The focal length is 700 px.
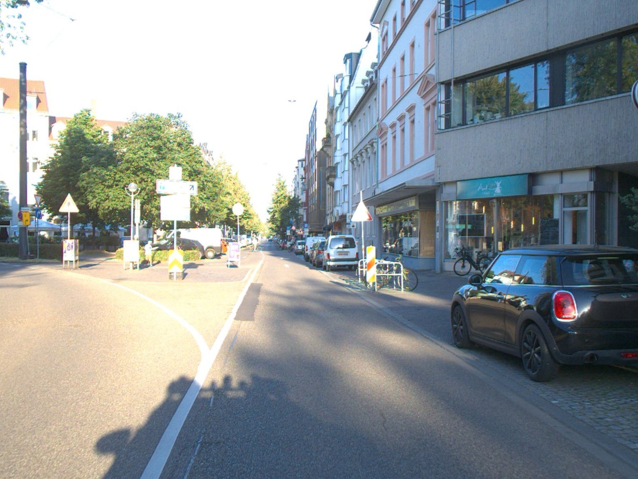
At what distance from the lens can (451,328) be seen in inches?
489

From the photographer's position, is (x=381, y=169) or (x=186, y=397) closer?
(x=186, y=397)

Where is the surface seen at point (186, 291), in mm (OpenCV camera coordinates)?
(-3894, 1457, 20357)

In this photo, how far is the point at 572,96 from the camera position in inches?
927

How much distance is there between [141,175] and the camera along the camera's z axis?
152ft

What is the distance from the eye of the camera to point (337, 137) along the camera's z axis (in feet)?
241

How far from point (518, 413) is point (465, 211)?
76.2 feet

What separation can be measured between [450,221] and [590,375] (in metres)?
21.3

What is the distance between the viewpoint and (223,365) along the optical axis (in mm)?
8617

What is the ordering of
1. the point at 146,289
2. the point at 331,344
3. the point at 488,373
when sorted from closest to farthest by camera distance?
the point at 488,373
the point at 331,344
the point at 146,289

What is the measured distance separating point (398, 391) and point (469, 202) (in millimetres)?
22686

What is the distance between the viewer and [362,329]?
40.8 feet

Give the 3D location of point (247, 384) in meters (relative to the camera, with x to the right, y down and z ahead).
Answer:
(-0.77, 1.49, 7.50)

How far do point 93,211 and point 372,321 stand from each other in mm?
47228

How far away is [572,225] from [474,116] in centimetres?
650

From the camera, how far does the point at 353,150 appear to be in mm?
61820

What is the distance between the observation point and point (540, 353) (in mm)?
7724

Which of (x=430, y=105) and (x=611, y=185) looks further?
(x=430, y=105)

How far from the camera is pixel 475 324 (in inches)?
390

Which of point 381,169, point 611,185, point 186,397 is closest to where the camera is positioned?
point 186,397

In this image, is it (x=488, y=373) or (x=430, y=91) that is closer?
(x=488, y=373)

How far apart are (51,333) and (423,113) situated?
2498 centimetres

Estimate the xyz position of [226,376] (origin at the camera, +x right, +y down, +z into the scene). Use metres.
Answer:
(-1.05, 1.48, 7.91)
